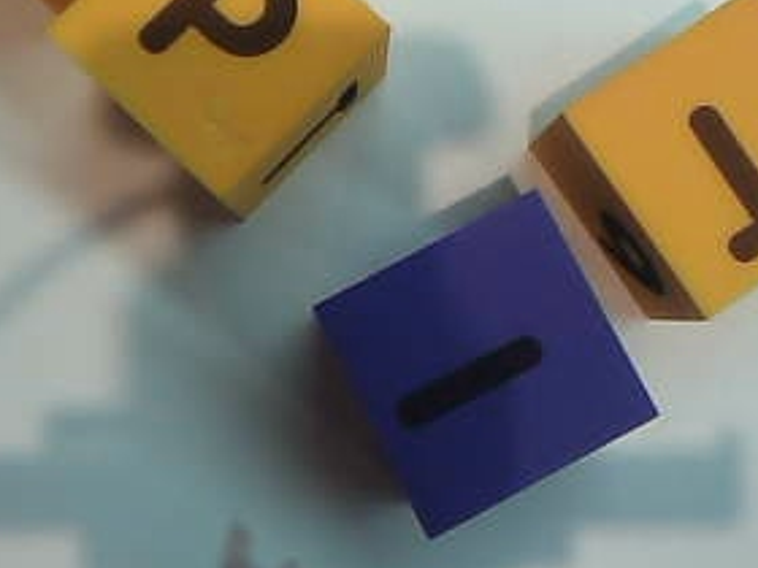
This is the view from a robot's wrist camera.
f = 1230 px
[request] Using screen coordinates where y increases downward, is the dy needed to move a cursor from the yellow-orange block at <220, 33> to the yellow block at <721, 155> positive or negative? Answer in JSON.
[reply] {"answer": "positive"}
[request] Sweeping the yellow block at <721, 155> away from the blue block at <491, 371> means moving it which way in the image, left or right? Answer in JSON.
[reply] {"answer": "right"}
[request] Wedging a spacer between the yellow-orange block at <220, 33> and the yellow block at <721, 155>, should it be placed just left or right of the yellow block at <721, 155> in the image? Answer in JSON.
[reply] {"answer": "left"}
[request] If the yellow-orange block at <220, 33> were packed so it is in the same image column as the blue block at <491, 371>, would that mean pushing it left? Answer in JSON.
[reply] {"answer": "no"}
